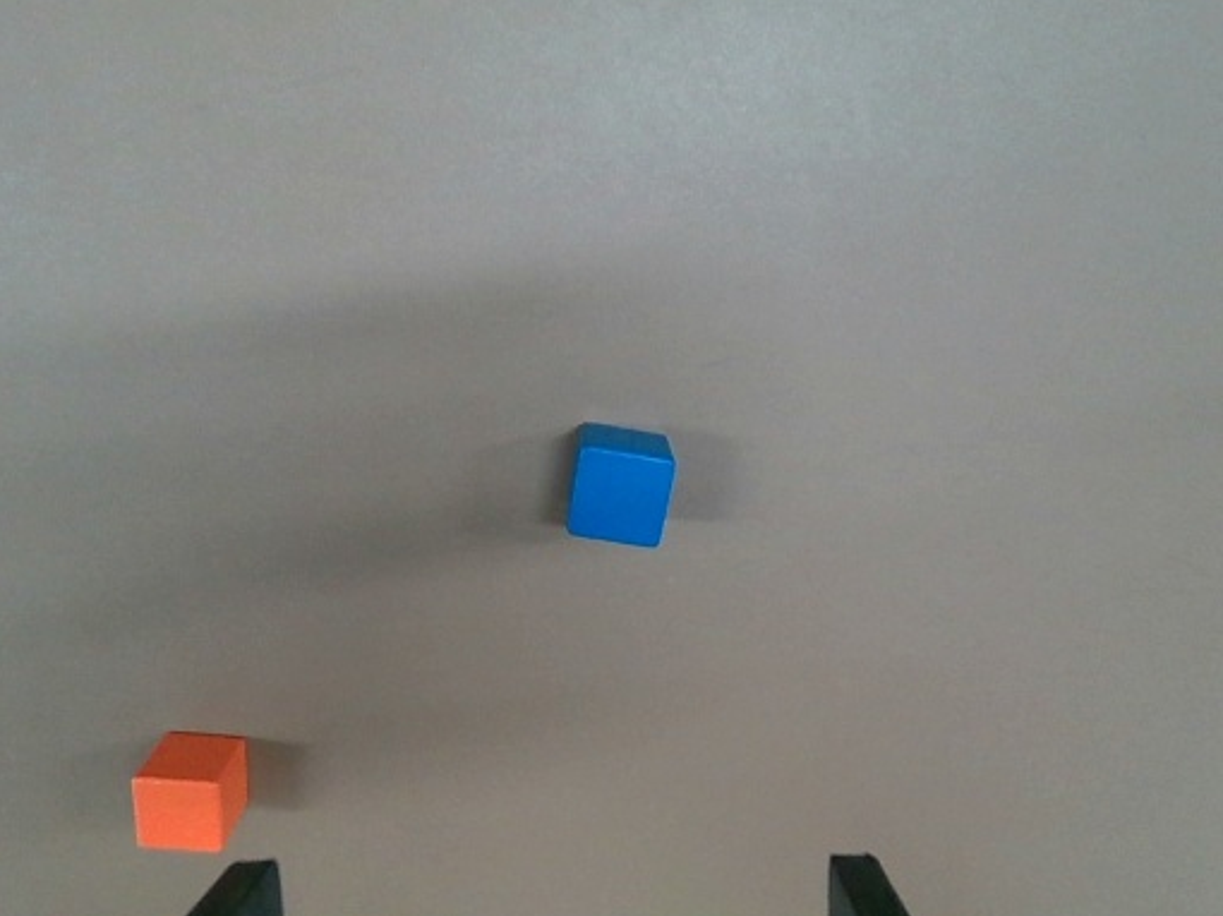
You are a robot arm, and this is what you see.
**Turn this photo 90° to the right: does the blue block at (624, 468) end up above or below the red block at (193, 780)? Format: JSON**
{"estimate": "below"}

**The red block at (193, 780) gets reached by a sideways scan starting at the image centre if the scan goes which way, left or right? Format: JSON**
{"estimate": "left"}

